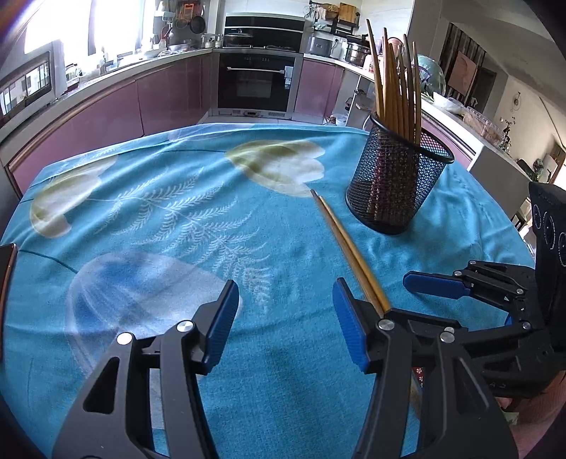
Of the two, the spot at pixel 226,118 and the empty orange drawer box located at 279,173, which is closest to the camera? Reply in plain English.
This image doesn't seem to have an empty orange drawer box in it.
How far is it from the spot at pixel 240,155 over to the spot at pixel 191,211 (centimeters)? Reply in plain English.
The segment joining the spot at pixel 240,155 and the spot at pixel 191,211 has a length of 10.3 centimetres.
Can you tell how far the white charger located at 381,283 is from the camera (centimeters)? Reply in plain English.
I don't see the white charger anywhere in the frame.
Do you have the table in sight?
yes
